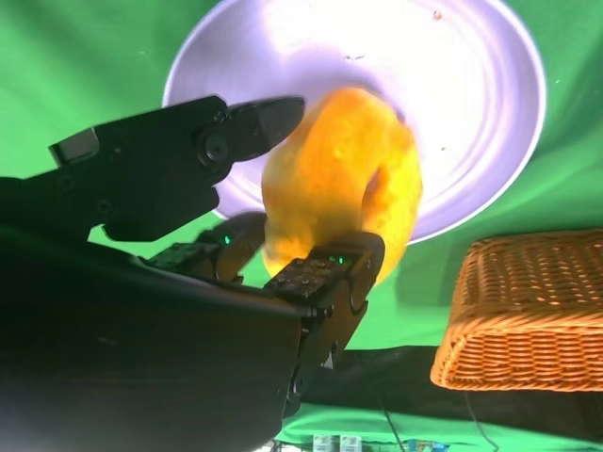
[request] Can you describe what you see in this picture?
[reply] My black gripper is holding a rounded orange-yellow object over a pale round dish on a green cloth, with a wicker basket off to the right.
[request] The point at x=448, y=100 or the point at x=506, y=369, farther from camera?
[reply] The point at x=506, y=369.
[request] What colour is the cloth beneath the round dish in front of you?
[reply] Bright green
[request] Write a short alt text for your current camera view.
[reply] A black robotic gripper grasps an orange-yellow object above a round dish beside a woven basket.
